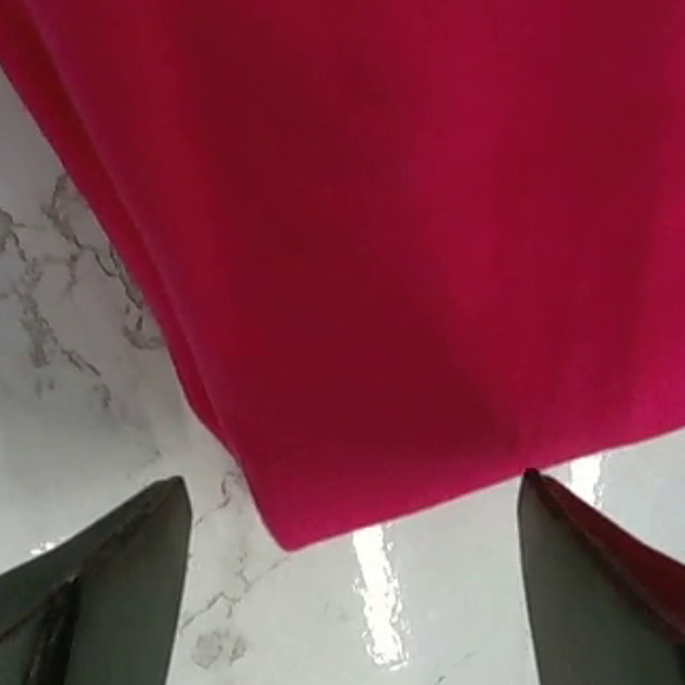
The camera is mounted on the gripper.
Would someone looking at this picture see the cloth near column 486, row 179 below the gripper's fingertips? No.
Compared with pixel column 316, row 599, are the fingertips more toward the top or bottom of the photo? Top.
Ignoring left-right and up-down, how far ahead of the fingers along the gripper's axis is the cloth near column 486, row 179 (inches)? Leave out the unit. 0.9
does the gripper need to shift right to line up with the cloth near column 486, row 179 Yes.
